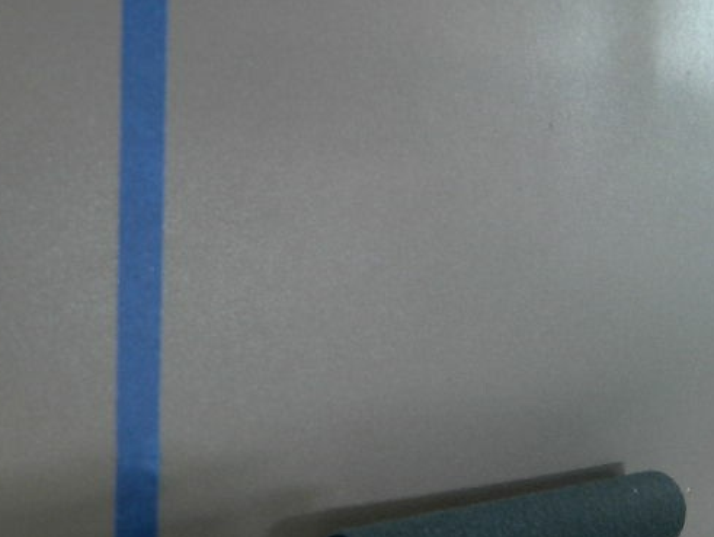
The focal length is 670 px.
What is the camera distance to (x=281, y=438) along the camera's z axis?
0.587ft

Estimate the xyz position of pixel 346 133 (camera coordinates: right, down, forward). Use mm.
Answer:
(-3, -37, 182)

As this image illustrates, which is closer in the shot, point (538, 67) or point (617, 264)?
point (538, 67)

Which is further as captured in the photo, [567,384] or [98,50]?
[567,384]

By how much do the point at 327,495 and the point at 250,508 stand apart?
2.5 cm

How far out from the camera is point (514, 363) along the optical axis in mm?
239

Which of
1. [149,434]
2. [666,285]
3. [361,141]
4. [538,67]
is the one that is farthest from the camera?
[666,285]

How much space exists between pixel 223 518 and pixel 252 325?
0.05 meters

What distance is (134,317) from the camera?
15.0 centimetres

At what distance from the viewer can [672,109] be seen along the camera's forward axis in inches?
11.42

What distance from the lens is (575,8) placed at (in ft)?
0.79

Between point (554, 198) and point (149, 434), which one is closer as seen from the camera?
point (149, 434)

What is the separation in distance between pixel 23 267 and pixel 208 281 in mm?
42

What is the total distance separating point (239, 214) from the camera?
16.4cm

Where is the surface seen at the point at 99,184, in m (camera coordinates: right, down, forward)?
(-0.055, -0.018, 0.142)

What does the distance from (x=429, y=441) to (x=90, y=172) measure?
133 mm

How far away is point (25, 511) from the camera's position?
0.456 ft

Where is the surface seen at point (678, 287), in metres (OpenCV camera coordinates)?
(0.144, 0.008, 0.308)

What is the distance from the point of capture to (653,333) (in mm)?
298

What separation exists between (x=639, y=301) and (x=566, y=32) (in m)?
0.12

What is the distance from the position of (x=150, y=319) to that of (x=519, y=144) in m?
0.14

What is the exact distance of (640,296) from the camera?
288 mm

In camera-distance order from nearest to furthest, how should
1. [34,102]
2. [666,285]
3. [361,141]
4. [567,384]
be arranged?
[34,102]
[361,141]
[567,384]
[666,285]
